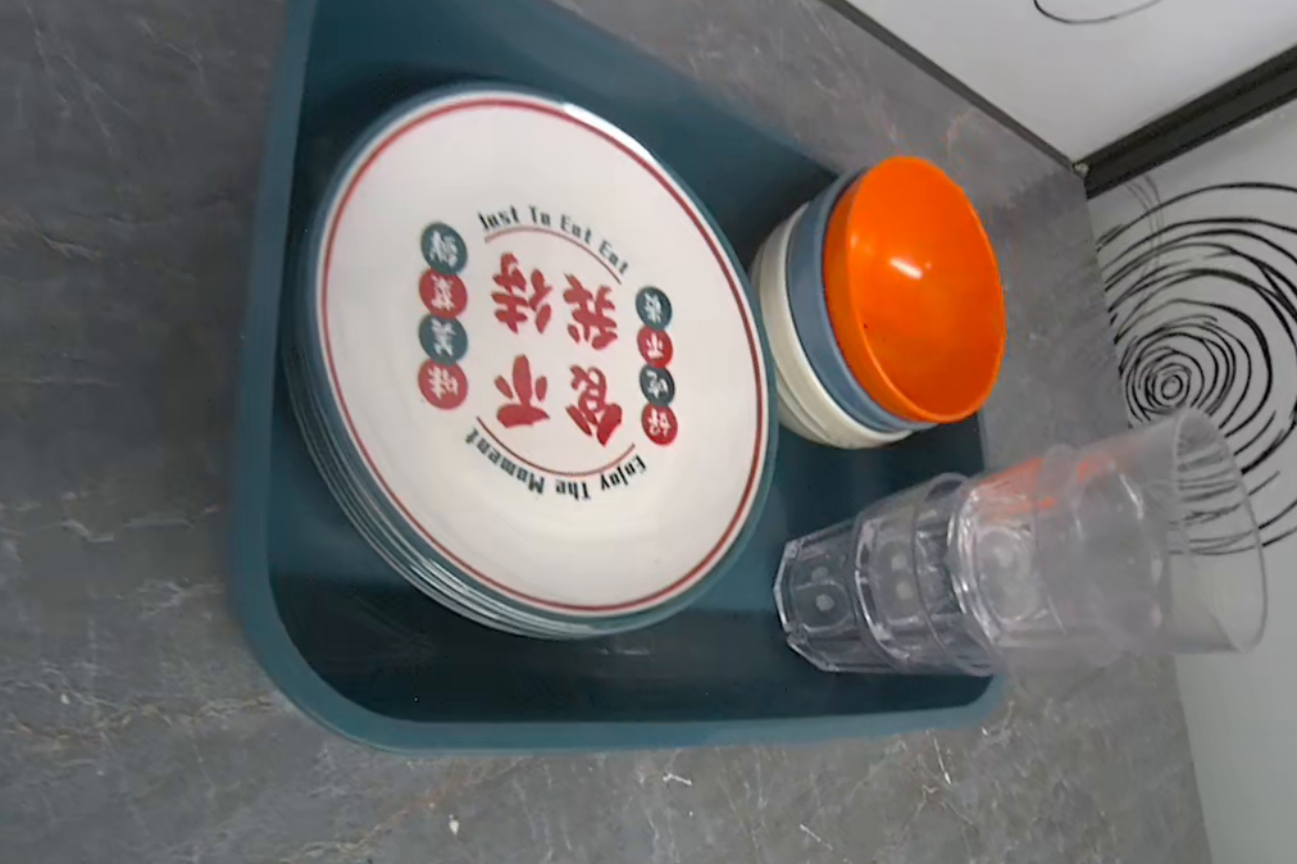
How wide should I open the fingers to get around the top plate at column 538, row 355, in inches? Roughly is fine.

About 8 in.

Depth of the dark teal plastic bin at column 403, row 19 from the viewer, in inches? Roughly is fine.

About 12 in.

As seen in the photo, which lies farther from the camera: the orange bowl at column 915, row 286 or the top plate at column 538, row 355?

The orange bowl.

